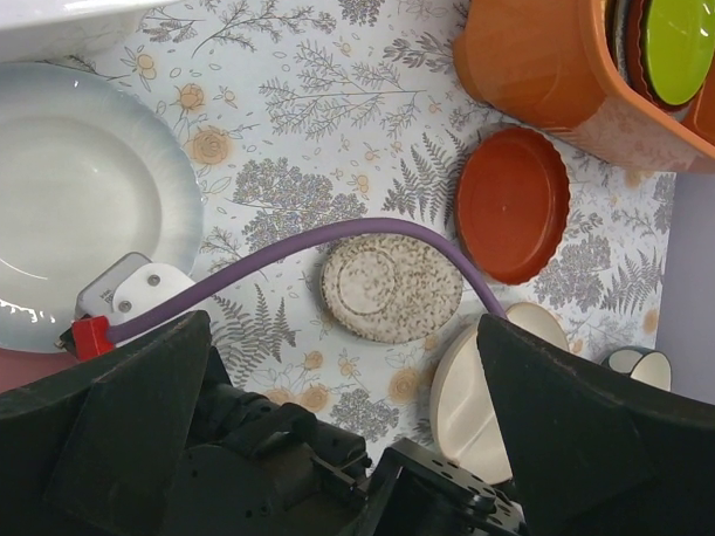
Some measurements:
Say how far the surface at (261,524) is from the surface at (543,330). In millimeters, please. Approximately 473 mm
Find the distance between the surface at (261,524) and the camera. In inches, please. Approximately 6.1 in
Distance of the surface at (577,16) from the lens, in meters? Approximately 0.322 m
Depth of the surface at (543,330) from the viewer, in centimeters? Approximately 55.2 cm
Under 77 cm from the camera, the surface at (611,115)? Yes
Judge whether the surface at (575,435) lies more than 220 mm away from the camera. No
